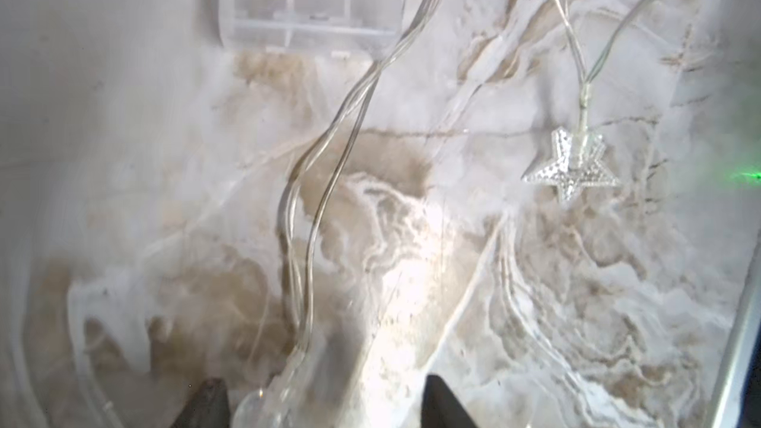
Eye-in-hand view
If you widened the canvas to add room next to the silver star at (572, 165) on the side away from the bulb at (257, 417), which edge would you extend, right or left?
right
With a horizontal ruler's zero at the left edge of the photo, which has the larger reading, the silver star at (572, 165) or the bulb at (257, 417)?
the silver star
